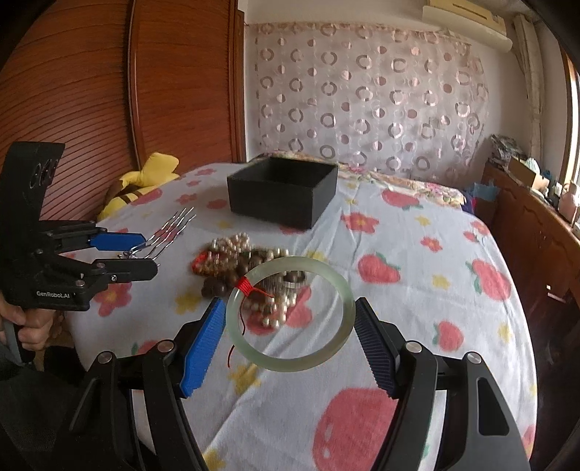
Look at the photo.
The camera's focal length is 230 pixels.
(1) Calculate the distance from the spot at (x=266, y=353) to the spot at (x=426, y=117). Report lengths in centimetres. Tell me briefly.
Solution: The distance separating the spot at (x=266, y=353) and the spot at (x=426, y=117) is roughly 217.3 cm.
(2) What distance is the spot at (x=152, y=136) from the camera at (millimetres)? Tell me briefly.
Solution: The camera sees the spot at (x=152, y=136) at a depth of 792 mm.
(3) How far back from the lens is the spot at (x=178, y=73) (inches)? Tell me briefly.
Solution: The spot at (x=178, y=73) lies at roughly 30.5 in from the camera.
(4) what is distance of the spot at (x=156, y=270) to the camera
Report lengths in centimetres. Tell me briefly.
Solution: In this image, the depth of the spot at (x=156, y=270) is roughly 15.6 cm.
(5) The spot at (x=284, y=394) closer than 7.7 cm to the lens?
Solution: no
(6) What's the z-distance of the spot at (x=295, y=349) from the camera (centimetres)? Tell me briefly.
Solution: The spot at (x=295, y=349) sits 15.5 cm from the camera.
